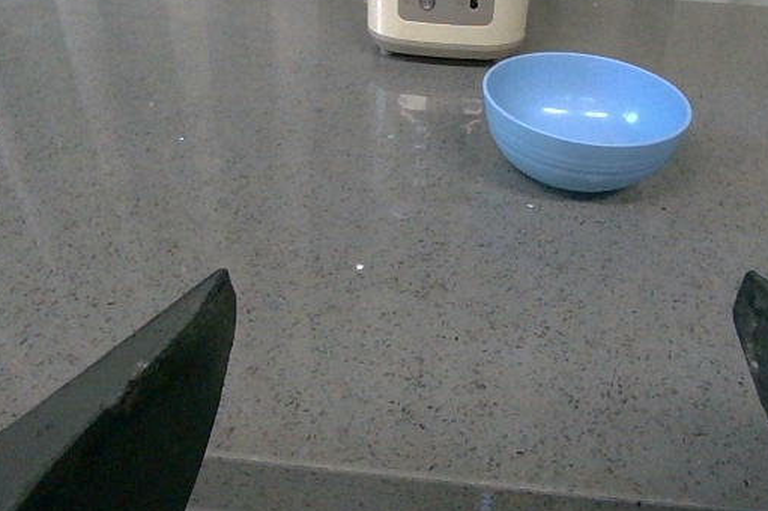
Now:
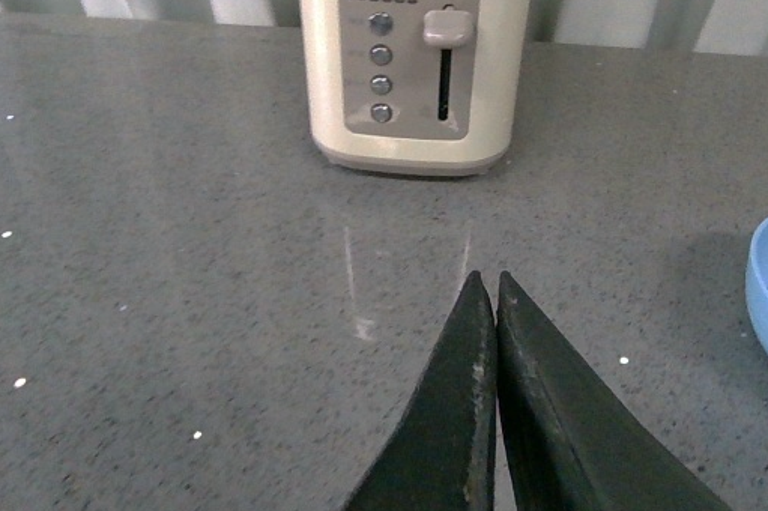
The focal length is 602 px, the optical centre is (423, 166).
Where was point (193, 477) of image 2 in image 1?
[306, 199]
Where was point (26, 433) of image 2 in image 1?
[185, 178]
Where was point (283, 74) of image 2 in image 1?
[334, 6]
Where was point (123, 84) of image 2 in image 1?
[204, 9]
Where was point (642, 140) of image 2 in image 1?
[629, 51]
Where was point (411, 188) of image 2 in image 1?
[445, 70]
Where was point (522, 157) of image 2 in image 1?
hidden
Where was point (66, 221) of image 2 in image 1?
[181, 81]
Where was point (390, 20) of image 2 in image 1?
out of view
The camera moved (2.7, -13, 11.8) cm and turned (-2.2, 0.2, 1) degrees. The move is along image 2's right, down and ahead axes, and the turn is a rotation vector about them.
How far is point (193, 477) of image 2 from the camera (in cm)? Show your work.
Match in image 1: (306, 199)
Lens distortion: small
Corrected for the turn = (306, 199) rotated by (2.2, -0.2, -1) degrees = (304, 178)
Disparity in y = 178 - 477 = -299 px
Pixels from centre = 178 - 166 = 12 px
Depth = (focal length · move down - pixels from centre · move ahead) / disparity = (602 · (-13) - 12 · 11.8) / (-299) = (-7826 - 141.6) / (-299) = -7967.6 / (-299) = 26.6 cm
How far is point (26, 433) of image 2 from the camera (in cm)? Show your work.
Match in image 1: (185, 178)
Lens distortion: small
Corrected for the turn = (185, 178) rotated by (2.2, -0.2, -1) degrees = (183, 159)
Disparity in y = 159 - 433 = -274 px
Pixels from centre = 159 - 166 = -7 px
Depth = (focal length · move down - pixels from centre · move ahead) / disparity = (602 · (-13) - (-7) · 11.8) / (-274) = (-7826 - (-82.6)) / (-274) = -7743.4 / (-274) = 28.3 cm
